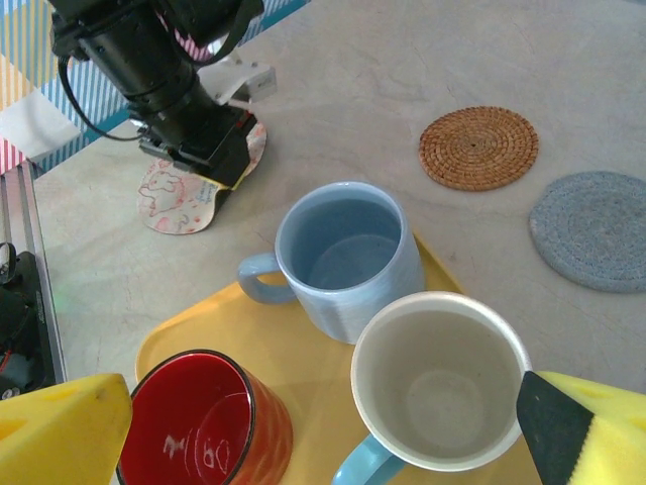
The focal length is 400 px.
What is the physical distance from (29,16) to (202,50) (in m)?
0.387

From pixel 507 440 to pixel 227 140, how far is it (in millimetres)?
290

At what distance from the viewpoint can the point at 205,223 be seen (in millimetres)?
430

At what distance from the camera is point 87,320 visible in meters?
0.407

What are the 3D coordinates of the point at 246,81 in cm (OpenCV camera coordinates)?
(-6.5, -14.7, 35.7)

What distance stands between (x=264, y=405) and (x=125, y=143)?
0.471m

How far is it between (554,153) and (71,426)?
400 mm

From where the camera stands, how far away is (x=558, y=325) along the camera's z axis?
279 millimetres

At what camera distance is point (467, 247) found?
13.03 inches

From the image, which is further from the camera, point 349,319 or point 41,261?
point 41,261

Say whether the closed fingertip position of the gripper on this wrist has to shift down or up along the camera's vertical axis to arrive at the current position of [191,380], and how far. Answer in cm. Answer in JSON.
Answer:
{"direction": "down", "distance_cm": 5.8}

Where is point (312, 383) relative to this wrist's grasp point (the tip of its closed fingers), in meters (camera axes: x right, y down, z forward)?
(-0.006, 0.072, 0.212)

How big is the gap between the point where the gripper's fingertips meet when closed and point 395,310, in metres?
0.123

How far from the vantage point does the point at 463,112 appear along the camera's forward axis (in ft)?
1.331

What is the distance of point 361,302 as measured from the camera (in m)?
0.251

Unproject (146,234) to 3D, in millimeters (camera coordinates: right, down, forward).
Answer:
(-195, -10, 449)

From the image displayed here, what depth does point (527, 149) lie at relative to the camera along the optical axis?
1.181 ft

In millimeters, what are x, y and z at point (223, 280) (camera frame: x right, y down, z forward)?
(-92, 35, 385)

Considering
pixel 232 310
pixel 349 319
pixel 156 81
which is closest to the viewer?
pixel 349 319

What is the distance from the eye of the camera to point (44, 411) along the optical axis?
0.071 m

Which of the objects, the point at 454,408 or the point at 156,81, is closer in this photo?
the point at 454,408

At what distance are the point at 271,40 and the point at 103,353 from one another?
1.598 feet

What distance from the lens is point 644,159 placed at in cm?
32.7

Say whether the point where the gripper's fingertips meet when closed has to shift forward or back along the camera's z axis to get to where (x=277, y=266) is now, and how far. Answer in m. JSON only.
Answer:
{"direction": "forward", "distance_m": 0.184}

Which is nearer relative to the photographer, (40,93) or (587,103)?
(587,103)

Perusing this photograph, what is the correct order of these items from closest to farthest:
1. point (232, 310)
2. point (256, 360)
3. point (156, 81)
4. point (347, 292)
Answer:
point (347, 292) → point (156, 81) → point (256, 360) → point (232, 310)

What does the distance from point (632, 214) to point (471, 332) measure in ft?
0.624
